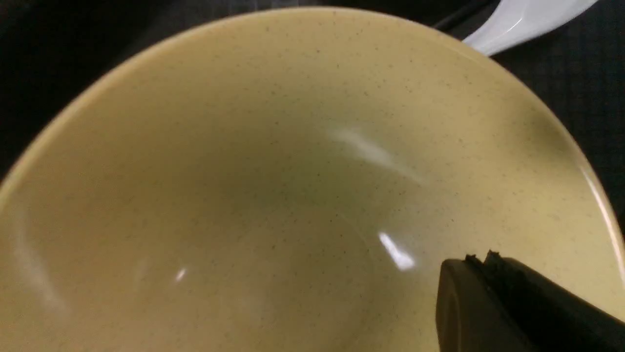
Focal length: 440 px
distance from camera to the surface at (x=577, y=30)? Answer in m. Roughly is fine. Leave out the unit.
0.25
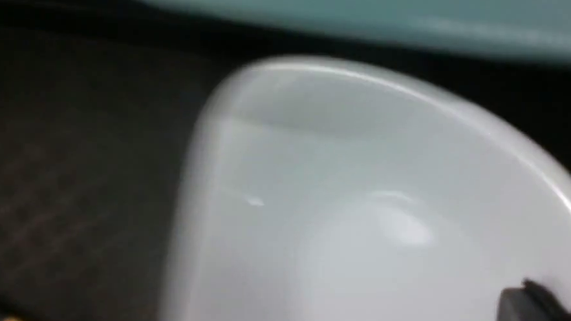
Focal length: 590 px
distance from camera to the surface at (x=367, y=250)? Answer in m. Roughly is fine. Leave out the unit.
0.16
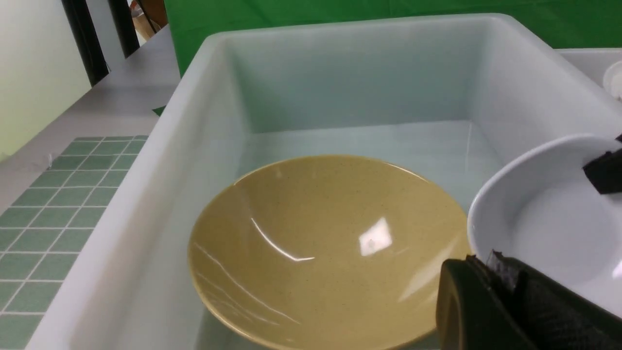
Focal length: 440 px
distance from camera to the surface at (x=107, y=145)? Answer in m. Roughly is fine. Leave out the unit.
0.67
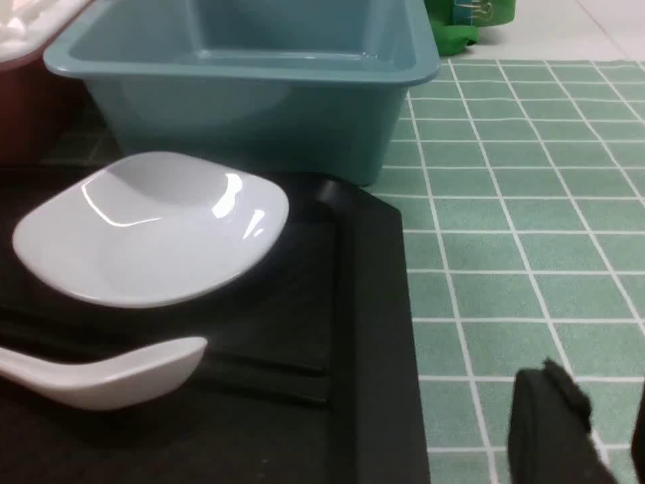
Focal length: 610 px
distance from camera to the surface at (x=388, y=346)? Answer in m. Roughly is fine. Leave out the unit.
0.27
